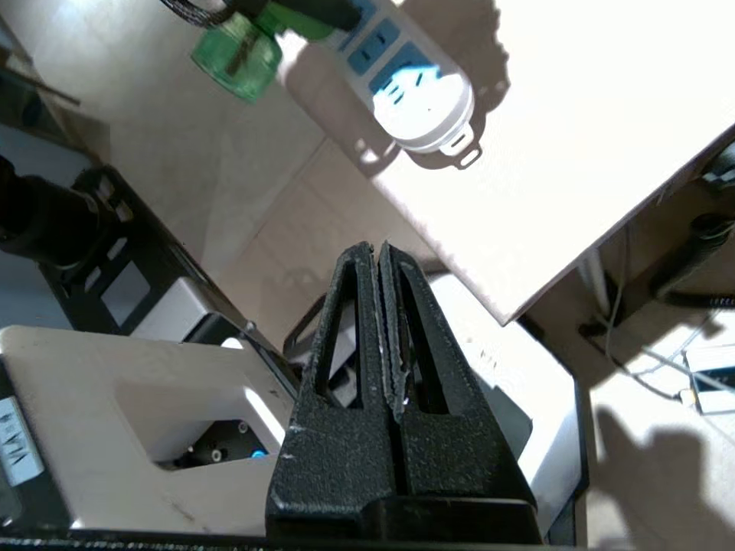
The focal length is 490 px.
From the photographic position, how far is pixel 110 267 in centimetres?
52.3

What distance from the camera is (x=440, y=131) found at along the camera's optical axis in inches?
11.41

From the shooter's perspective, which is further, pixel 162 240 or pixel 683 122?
pixel 162 240

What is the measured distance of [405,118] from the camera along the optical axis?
0.296 m

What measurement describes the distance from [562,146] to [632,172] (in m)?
0.041

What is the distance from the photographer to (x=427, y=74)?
29.2 centimetres

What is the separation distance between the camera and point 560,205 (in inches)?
11.86

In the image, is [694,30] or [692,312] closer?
[694,30]

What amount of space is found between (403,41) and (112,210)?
0.372 meters

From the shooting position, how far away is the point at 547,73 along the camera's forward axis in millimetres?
319

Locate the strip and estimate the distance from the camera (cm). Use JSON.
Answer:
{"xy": [421, 114], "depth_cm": 29.0}

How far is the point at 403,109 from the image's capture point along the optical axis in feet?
0.974

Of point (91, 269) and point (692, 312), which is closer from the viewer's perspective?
point (91, 269)

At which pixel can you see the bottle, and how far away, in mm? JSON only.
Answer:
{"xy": [234, 54], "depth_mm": 271}

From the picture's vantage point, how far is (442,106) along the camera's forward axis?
0.284 m

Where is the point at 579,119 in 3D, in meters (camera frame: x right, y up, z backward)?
(0.127, 0.094, -0.306)

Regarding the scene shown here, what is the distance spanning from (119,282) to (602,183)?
462mm

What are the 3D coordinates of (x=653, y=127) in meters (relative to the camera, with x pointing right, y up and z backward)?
(0.160, 0.083, -0.288)

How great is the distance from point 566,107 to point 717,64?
75 mm
